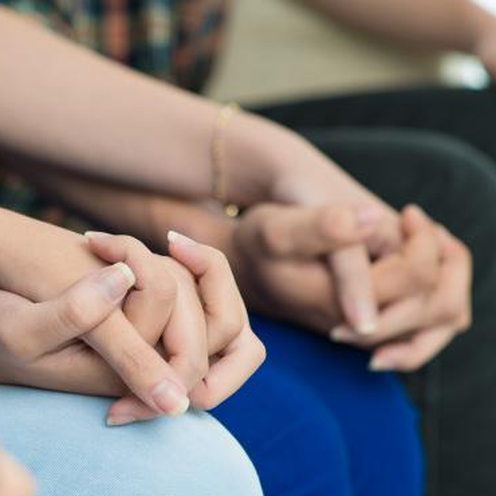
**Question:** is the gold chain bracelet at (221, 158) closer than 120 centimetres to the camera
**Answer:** yes

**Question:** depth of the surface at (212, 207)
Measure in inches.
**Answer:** It's 38.1 inches away.

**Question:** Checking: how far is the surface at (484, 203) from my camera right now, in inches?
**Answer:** Maybe 40.2 inches.

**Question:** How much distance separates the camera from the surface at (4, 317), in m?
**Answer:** 0.684 metres from the camera.

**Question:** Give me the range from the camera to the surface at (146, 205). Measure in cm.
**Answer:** Looks like 96.9 centimetres.

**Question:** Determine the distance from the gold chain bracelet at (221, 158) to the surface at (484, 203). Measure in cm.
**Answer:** 18.3 centimetres

